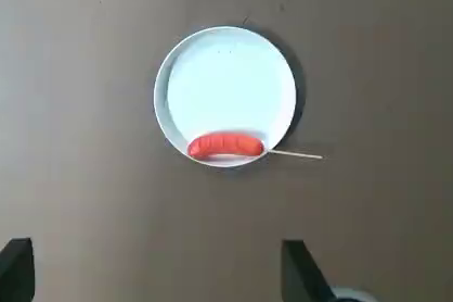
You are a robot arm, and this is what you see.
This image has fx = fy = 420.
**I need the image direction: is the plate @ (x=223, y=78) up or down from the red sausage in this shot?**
up

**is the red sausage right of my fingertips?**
Yes.

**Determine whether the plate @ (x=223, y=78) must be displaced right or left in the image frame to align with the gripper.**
left

